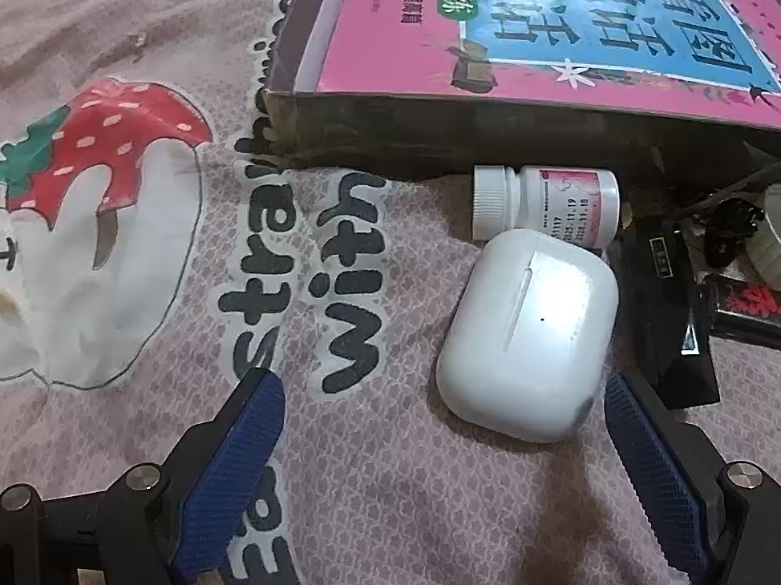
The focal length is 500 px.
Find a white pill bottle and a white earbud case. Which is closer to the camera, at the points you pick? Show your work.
White pill bottle: pixel (546, 203), depth: about 14.9 cm
White earbud case: pixel (526, 335), depth: about 12.7 cm
Compare the depths: 12.7 < 14.9
Closer: white earbud case
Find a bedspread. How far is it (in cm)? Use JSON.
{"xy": [137, 30], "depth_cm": 20.5}
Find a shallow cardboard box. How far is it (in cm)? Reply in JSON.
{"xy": [522, 143], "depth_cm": 15.5}
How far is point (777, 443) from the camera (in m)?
0.12
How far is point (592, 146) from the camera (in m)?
0.16
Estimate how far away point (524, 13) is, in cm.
22.2
